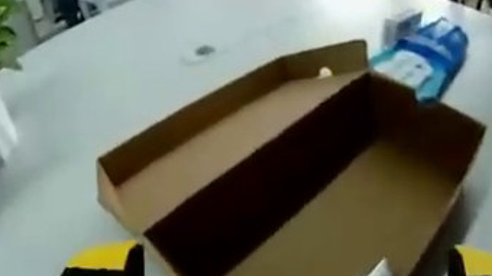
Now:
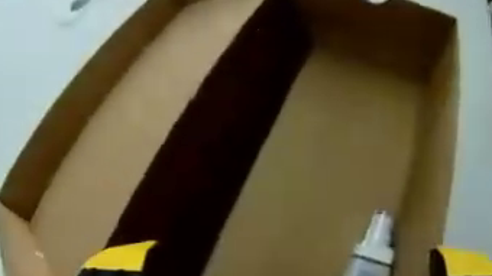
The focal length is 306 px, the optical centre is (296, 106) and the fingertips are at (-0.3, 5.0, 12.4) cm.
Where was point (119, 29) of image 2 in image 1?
[232, 82]
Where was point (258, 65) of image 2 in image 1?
[325, 137]
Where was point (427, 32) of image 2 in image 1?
[464, 139]
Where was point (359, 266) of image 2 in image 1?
out of view
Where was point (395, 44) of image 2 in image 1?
[438, 143]
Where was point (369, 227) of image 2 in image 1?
[374, 270]
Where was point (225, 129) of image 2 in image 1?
[284, 175]
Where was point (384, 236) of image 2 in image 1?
out of view
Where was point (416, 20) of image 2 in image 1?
[456, 127]
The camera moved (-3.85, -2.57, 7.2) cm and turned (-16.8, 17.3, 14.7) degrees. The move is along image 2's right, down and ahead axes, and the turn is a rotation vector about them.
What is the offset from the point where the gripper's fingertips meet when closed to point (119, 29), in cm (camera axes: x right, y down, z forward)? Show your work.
Same point in image 1: (232, 82)
Lens distortion: too large to triangulate
Estimated depth: about 26.8 cm
Right of the camera: about -18.2 cm
Down from the camera: about -7.9 cm
Offset = (right, down, depth) - fingertips = (-18.2, -7.9, 26.8) - (-0.3, 5.0, 12.4) = (-17.9, -12.9, 14.4) cm
Between the fingers? no
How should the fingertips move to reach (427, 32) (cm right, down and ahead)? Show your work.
Same point in image 1: (464, 139)
Lens distortion: too large to triangulate
Estimated depth: about 24.7 cm
Right of the camera: about 11.5 cm
Down from the camera: about -6.6 cm
Offset = (right, down, depth) - fingertips = (11.5, -6.6, 24.7) - (-0.3, 5.0, 12.4) = (11.8, -11.6, 12.3) cm
Between the fingers? no
